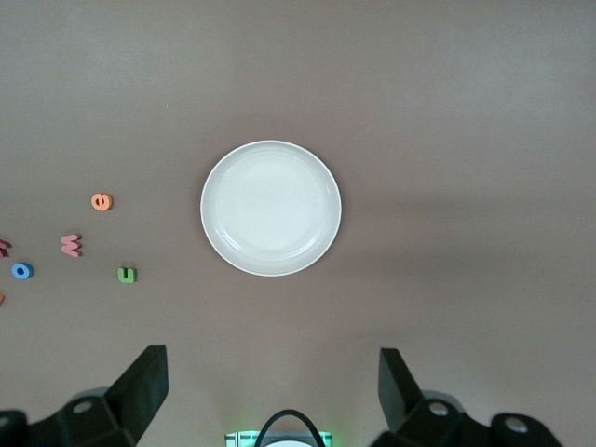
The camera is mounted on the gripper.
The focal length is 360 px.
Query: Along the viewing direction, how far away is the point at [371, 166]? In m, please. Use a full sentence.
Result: The camera sees the point at [371, 166] at a depth of 0.518 m.
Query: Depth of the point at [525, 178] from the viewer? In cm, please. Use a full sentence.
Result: Looking through the camera, the point at [525, 178] is about 53.0 cm away.
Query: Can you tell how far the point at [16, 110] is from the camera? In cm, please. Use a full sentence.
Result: The point at [16, 110] is at a depth of 48.1 cm.
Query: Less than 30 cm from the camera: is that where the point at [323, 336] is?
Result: no
